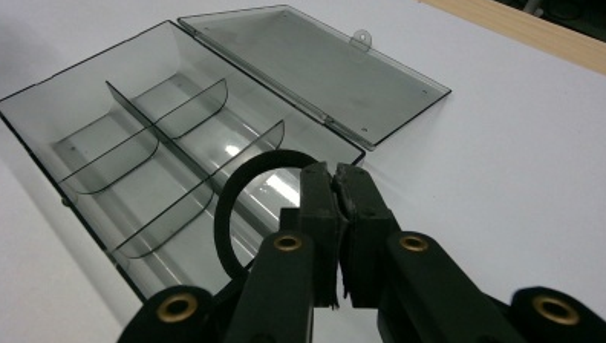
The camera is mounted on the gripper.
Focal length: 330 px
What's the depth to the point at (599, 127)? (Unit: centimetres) Around 24.4 centimetres
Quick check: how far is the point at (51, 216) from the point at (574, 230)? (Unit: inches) Around 12.6 inches
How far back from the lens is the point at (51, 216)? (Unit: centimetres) Around 20.4 centimetres
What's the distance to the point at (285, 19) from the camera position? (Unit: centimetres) Around 32.2 centimetres
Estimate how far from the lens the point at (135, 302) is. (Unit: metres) Around 0.176 metres
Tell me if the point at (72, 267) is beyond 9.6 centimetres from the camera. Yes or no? Yes
